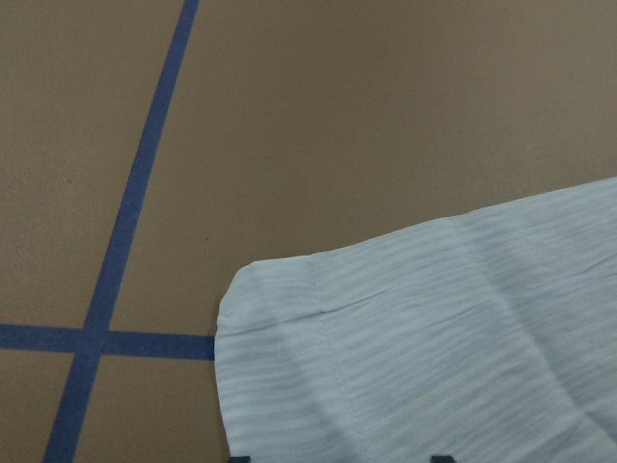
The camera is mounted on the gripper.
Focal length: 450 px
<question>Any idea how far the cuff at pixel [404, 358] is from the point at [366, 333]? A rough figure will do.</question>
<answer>2 centimetres</answer>
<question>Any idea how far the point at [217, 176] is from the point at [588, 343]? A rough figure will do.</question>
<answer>19 centimetres</answer>
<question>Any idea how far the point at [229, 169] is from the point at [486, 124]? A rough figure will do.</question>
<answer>16 centimetres</answer>
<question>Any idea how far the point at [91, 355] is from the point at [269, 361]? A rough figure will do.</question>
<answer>7 centimetres</answer>
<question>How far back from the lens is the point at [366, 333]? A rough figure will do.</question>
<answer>19 centimetres</answer>
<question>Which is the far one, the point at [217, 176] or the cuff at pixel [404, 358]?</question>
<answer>The point at [217, 176]</answer>
